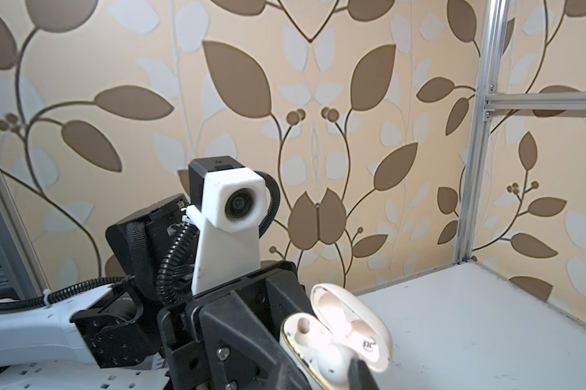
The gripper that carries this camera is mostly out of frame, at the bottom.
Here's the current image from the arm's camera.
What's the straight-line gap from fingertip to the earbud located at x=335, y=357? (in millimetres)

38mm.

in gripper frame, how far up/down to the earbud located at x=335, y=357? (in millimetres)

Down: 25mm.

